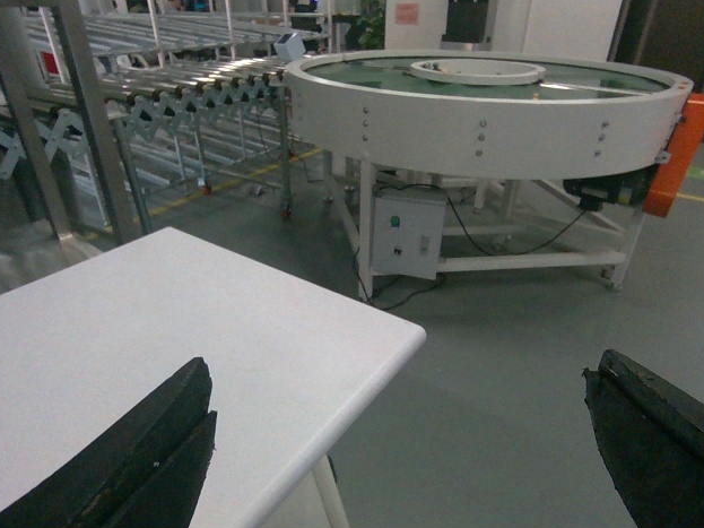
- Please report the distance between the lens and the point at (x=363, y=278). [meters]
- Approximately 1.864 m.
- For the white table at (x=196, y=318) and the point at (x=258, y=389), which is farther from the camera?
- The white table at (x=196, y=318).
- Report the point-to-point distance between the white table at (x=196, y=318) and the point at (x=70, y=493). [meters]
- Approximately 0.514 m.
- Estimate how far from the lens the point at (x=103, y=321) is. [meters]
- Approximately 0.553 m.
